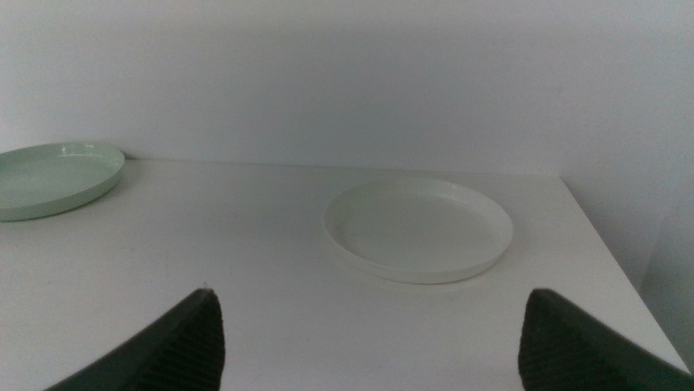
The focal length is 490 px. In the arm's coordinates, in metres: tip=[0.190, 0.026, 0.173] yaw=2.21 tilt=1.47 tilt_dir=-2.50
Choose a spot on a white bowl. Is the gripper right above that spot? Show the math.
White bowl: pixel (418, 228)
Where the gripper would land: below the image
Offset right in the image ~ 0.071 m
Offset up in the image ~ 0.345 m
Image right, in the arm's axes = (cos(yaw), sin(yaw)) = (cos(2.21), sin(2.21)) = (-0.597, 0.803)
Image up, in the arm's axes = (-sin(yaw), cos(yaw)) = (-0.803, -0.597)
Move = offset right * image right + offset up * image up = 0.071 * (-0.597, 0.803) + 0.345 * (-0.803, -0.597) = (-0.319, -0.149) m
Target = tip + move = (0.190, 0.026) + (-0.319, -0.149) = (-0.129, -0.123) m
Distance to move = sqrt((-0.319)**2 + (-0.149)**2) = 0.352 m
Lined up (within 0.02 m)? 0.352 >= 0.02, so no
